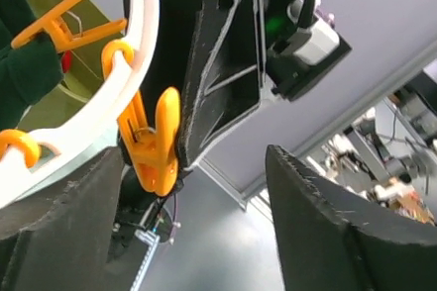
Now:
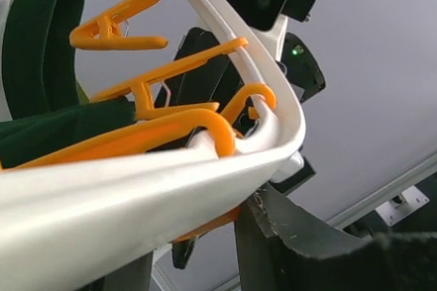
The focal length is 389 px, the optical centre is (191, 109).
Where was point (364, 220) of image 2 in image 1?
[411, 84]
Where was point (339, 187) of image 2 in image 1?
[380, 55]
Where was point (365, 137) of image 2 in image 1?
out of view
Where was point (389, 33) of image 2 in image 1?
out of view
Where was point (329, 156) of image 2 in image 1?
[367, 24]
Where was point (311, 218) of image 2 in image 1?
on the gripper
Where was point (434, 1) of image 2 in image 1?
out of view
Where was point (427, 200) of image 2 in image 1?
out of view
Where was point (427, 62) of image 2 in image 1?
out of view
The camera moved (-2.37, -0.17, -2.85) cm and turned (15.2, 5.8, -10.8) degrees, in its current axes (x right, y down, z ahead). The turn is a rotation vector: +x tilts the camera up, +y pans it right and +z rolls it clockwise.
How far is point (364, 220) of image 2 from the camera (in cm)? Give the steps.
In image 1: (411, 84)
Lens distortion: small
Corrected for the turn = (411, 84) rotated by (-15.2, -5.8, 10.8) degrees = (359, 224)
Disparity in x = 359 - 364 = -5 px, too small to triangulate
Depth by eye: about 96.0 cm
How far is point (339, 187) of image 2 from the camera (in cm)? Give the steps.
In image 1: (380, 55)
Lens distortion: small
Corrected for the turn = (380, 55) rotated by (-15.2, -5.8, 10.8) degrees = (332, 190)
Disparity in x = 332 - 339 = -7 px, too small to triangulate
Depth by eye: about 90.2 cm
